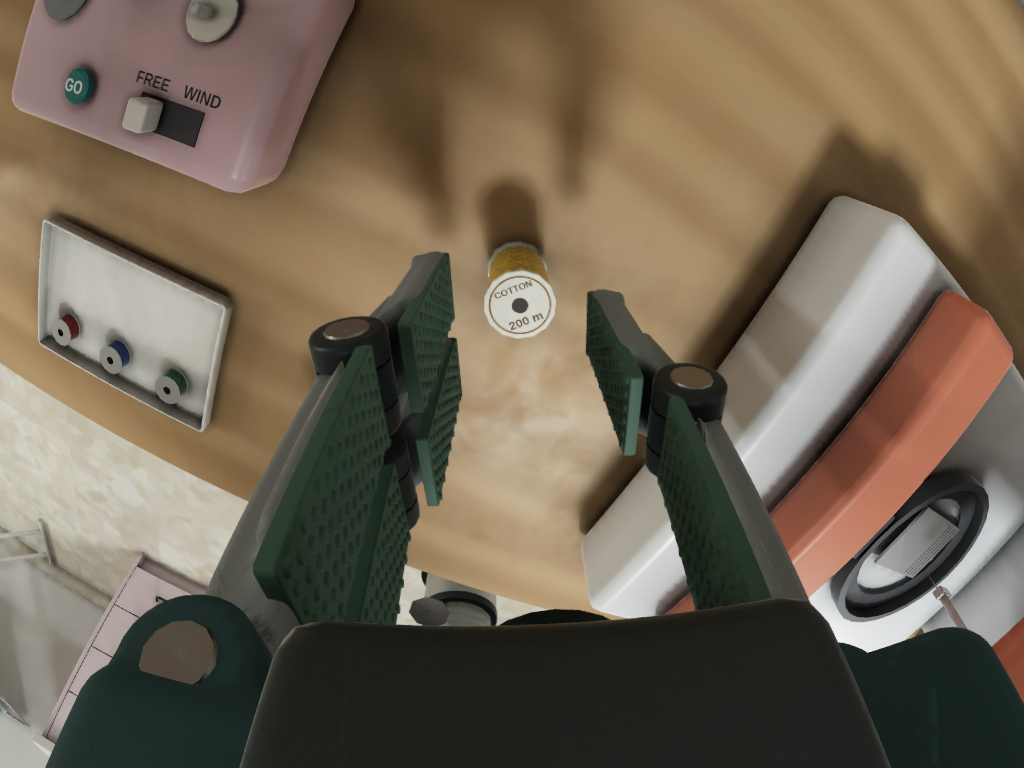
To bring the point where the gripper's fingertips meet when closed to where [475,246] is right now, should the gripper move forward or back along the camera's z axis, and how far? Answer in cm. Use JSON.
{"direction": "forward", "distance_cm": 8.3}

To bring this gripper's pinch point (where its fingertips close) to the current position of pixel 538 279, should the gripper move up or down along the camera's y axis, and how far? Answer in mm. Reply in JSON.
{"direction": "up", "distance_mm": 32}

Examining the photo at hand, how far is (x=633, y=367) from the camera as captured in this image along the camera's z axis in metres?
0.134

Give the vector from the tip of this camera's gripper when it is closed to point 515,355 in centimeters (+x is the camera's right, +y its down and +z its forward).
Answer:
(-0.2, -0.5, 11.5)

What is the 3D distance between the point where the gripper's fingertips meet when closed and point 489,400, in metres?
0.132

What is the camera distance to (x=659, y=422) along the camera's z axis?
127 mm

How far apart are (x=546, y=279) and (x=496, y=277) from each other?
0.022m

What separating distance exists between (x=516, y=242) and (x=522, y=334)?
6.0 centimetres

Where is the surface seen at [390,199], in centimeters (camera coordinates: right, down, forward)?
(-6.2, -9.4, 24.5)

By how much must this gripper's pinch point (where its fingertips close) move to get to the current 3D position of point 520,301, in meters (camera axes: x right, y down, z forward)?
(0.000, -0.024, 0.041)

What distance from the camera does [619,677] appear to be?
0.82 inches

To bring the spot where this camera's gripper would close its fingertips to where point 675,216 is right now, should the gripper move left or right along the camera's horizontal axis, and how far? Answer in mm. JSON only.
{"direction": "right", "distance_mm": 82}

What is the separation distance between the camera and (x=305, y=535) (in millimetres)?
67

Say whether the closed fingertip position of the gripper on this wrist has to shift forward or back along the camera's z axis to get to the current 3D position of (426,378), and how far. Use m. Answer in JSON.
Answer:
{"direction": "back", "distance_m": 0.035}

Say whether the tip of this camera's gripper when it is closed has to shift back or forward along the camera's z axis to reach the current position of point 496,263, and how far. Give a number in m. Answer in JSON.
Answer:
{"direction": "forward", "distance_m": 0.063}

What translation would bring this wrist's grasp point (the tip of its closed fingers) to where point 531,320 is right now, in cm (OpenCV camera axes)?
(0.5, -1.6, 4.5)

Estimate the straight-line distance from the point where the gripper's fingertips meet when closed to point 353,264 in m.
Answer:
0.135

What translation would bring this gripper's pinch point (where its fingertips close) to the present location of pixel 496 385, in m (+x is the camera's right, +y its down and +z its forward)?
(-0.013, 0.012, 0.124)

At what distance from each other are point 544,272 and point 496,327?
3.6cm

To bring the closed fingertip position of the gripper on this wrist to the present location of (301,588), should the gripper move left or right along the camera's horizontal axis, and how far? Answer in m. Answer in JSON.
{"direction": "left", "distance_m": 0.032}
